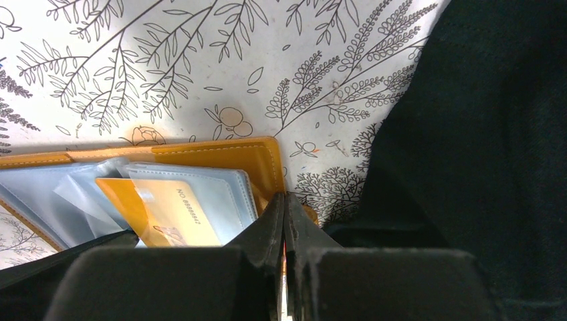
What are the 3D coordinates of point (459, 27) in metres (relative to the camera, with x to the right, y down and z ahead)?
(0.056, -0.044, 0.092)

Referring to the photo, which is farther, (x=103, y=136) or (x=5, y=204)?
(x=5, y=204)

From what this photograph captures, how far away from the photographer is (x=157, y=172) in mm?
128

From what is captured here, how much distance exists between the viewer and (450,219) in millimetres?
113

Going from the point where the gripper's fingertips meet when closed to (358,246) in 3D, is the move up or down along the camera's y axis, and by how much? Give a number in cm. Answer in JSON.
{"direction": "down", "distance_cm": 2.6}

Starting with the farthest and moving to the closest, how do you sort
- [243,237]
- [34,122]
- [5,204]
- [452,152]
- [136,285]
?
[5,204] > [34,122] > [452,152] > [243,237] > [136,285]

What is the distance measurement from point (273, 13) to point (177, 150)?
7.2 cm

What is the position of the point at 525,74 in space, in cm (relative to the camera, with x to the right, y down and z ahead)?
(7.4, -2.8, 8.8)

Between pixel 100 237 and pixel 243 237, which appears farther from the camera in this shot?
pixel 100 237

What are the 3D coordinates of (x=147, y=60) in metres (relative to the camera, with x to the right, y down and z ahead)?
(-0.053, -0.039, 0.109)

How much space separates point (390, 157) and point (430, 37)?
0.048 metres

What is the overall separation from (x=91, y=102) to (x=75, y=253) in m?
0.088

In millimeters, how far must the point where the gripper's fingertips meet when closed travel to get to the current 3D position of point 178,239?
64

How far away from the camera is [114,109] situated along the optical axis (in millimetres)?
124

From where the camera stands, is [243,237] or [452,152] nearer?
[243,237]

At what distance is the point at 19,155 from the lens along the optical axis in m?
0.144

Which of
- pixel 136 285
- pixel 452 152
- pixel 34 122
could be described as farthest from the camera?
pixel 34 122

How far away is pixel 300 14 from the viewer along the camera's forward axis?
9.5 centimetres

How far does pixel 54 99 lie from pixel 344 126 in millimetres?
124

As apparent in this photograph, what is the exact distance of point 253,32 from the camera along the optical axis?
0.328 feet

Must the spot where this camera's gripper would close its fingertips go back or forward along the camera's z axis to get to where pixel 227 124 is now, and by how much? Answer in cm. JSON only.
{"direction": "back", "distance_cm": 2.4}

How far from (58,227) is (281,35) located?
167mm

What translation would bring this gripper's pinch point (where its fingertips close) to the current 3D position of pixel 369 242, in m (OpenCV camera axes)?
(0.044, 0.022, 0.000)

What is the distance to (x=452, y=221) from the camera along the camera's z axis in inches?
4.44

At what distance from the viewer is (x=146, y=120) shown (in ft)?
0.416

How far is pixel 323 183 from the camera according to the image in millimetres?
145

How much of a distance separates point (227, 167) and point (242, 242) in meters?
0.056
